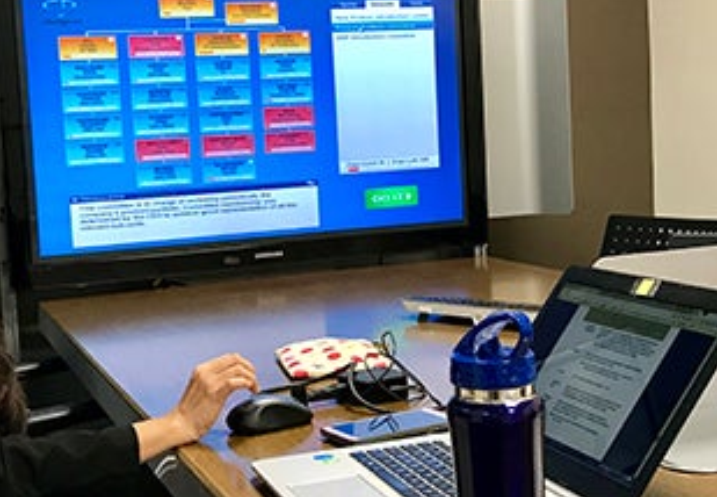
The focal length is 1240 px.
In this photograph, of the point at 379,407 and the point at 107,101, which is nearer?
the point at 379,407

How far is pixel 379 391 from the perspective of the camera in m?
1.63

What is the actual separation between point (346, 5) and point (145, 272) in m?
0.82

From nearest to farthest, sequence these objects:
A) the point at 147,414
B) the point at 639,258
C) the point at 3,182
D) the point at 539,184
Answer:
the point at 639,258 → the point at 147,414 → the point at 3,182 → the point at 539,184

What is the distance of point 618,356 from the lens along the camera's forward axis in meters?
1.18

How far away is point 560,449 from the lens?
122 cm

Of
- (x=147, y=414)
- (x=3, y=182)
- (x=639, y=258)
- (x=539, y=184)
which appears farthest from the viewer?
(x=539, y=184)

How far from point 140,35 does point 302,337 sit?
1085 millimetres

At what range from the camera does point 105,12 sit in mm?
2851

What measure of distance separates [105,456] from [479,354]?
2.63 ft

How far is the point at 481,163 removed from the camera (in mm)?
3221

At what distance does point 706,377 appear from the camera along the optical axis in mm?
1060

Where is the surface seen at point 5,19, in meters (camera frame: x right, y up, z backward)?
(-0.79, 0.51, -2.77)

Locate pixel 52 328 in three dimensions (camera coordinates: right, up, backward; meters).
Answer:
(-0.65, -0.17, -2.63)

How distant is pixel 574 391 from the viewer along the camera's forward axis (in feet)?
4.03

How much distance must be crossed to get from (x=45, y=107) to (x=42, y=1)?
0.24 metres

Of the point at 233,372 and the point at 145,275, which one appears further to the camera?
the point at 145,275

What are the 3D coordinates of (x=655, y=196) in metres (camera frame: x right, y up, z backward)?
(0.95, 0.17, -3.98)

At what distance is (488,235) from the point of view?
3.52 meters

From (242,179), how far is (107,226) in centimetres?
34

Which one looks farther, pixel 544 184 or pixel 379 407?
pixel 544 184

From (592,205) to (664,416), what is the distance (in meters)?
2.87

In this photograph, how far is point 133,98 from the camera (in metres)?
2.89
